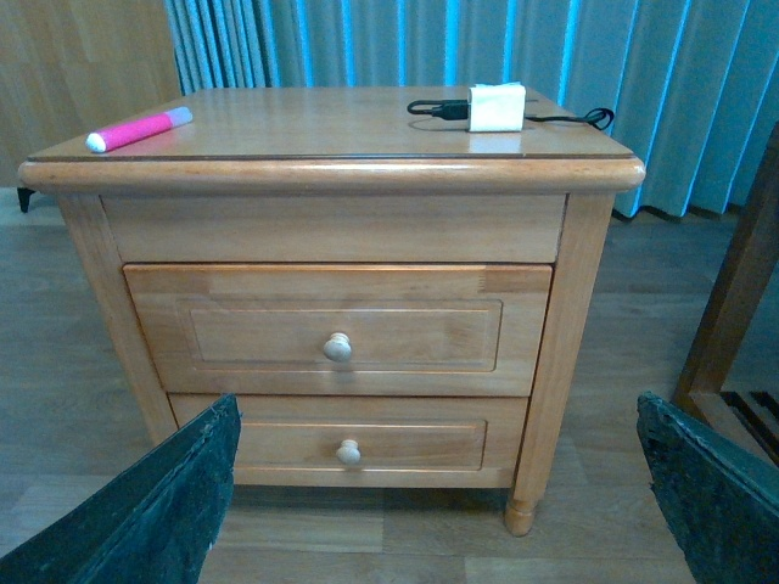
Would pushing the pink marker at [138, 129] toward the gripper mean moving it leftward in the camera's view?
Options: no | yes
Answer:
no
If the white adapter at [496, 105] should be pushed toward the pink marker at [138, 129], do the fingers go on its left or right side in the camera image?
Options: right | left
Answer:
right
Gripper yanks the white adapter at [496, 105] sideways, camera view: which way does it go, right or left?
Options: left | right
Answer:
left
